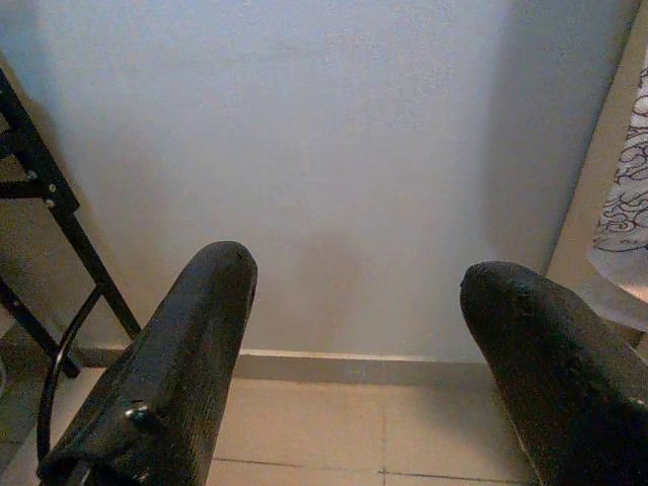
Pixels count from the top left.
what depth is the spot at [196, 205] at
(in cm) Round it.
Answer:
Around 63 cm.
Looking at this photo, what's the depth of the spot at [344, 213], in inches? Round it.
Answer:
It's about 24 in away.
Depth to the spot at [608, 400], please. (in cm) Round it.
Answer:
Roughly 6 cm.
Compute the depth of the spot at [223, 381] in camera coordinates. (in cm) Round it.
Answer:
About 8 cm.
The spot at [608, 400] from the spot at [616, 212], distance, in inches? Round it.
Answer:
approx 13 in
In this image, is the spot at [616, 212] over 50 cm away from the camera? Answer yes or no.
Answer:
no
